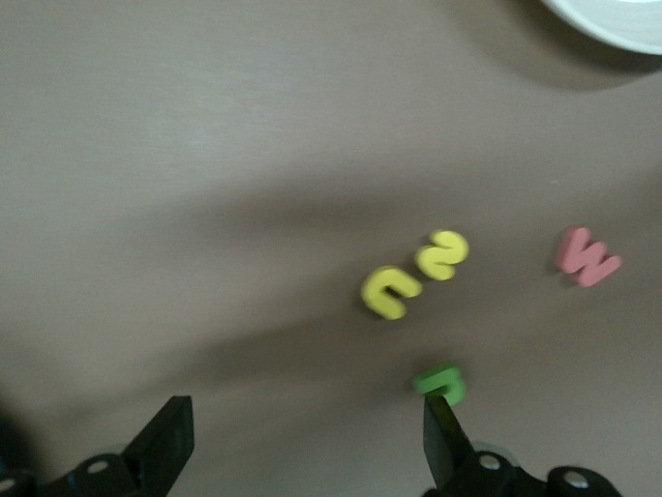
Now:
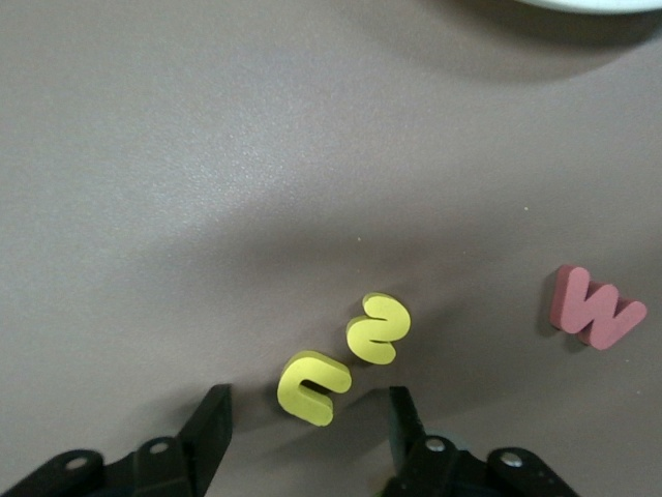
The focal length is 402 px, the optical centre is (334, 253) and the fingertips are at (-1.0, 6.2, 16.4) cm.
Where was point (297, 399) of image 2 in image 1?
[377, 299]
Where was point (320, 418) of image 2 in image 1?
[394, 314]
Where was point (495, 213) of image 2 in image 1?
[531, 183]
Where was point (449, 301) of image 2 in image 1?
[491, 242]
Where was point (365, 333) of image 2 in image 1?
[432, 257]
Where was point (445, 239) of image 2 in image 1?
[495, 197]
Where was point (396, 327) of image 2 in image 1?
[456, 254]
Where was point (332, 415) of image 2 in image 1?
[405, 311]
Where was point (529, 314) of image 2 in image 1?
[541, 258]
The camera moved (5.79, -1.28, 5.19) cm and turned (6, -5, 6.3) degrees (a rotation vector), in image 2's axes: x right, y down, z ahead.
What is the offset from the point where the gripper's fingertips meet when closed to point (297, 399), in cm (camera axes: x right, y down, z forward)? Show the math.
Same point in image 1: (377, 299)
Lens distortion: small
Corrected for the turn = (377, 299) rotated by (-6, 5, -6.3) degrees = (421, 336)
Disparity in x = 421 - 297 = 124 px
Pixels from centre = 421 - 334 = 87 px
Depth = (focal length * move right - pixels from centre * move ahead) / disparity = (402 * 5.79 - 87 * 5.19) / 124 = (2327.58 - 451.53) / 124 = 1876.05 / 124 = 15.1 cm
Right of the camera = (x - centre x) * depth / focal length = (297 - 334) * 15.1 / 402 = -1.4 cm
Down from the camera = (y - centre y) * depth / focal length = (399 - 253) * 15.1 / 402 = 5.5 cm
From the fingertips = (right, down, depth) - fingertips = (-1.4, 5.5, 15.1) - (-1.0, 6.2, 16.4) = (-0.4, -0.7, -1.3) cm
Would closing now pinch that exact spot? yes
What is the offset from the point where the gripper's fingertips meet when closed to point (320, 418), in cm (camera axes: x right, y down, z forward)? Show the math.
Same point in image 1: (394, 314)
Lens distortion: small
Corrected for the turn = (394, 314) rotated by (-6, 5, -6.3) degrees = (441, 350)
Disparity in x = 441 - 320 = 121 px
Pixels from centre = 441 - 334 = 107 px
Depth = (focal length * move right - pixels from centre * move ahead) / disparity = (402 * 5.79 - 107 * 5.19) / 121 = (2327.58 - 555.33) / 121 = 1772.25 / 121 = 14.6 cm
Right of the camera = (x - centre x) * depth / focal length = (320 - 334) * 14.6 / 402 = -0.5 cm
Down from the camera = (y - centre y) * depth / focal length = (418 - 253) * 14.6 / 402 = 6.0 cm
From the fingertips = (right, down, depth) - fingertips = (-0.5, 6.0, 14.6) - (-1.0, 6.2, 16.4) = (0.5, -0.2, -1.8) cm
Would closing now pinch that exact spot? yes
